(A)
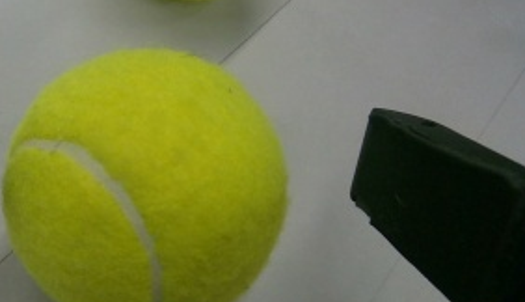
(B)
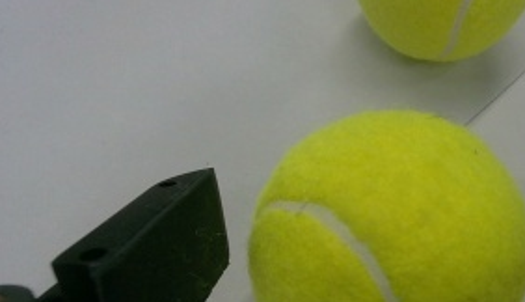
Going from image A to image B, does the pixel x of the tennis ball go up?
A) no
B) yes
B
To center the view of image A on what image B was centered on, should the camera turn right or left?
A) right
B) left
B
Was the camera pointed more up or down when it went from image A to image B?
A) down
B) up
B
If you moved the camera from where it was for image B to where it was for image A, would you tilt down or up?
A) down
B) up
A
